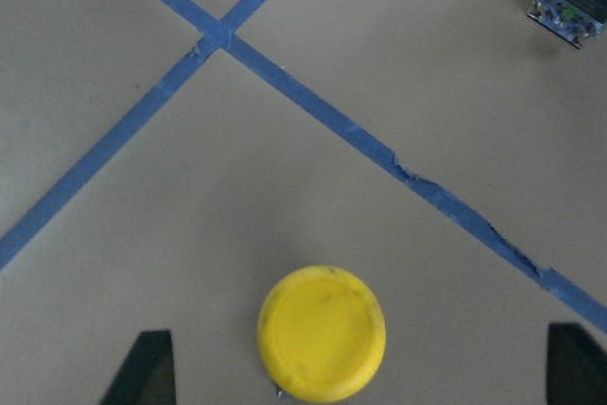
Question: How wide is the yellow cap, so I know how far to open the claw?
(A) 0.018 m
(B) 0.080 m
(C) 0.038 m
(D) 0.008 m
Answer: C

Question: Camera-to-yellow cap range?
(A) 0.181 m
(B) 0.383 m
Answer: A

